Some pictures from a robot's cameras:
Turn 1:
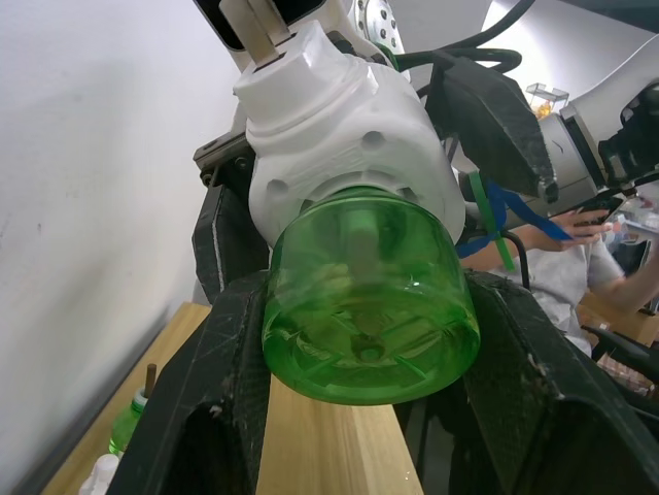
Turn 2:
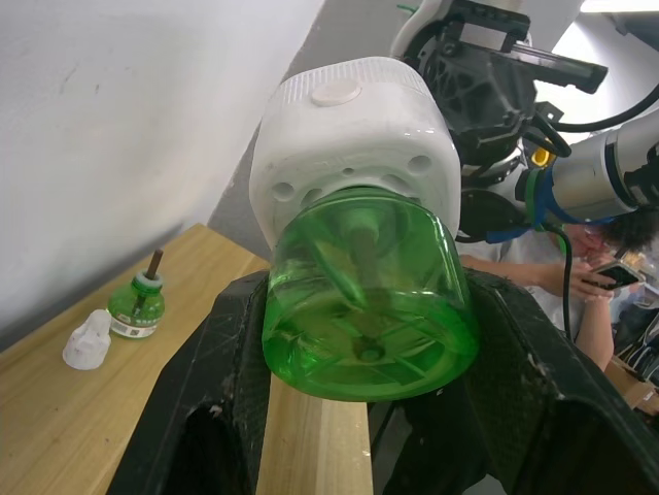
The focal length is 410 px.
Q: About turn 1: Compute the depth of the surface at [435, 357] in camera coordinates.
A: 3.0 inches
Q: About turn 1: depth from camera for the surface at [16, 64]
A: 8.1 inches
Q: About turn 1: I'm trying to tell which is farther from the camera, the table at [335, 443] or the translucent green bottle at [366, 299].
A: the table
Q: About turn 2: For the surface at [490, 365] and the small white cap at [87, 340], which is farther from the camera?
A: the small white cap at [87, 340]
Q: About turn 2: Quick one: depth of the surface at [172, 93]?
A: 13.9 inches
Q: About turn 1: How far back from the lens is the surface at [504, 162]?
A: 3.6 inches
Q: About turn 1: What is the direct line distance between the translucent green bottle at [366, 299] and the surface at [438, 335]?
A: 0.6 inches
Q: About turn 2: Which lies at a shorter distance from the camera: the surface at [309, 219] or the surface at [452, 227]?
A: the surface at [309, 219]
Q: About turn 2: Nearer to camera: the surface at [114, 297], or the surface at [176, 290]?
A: the surface at [114, 297]
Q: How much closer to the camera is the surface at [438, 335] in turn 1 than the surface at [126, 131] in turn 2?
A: 9.4 inches
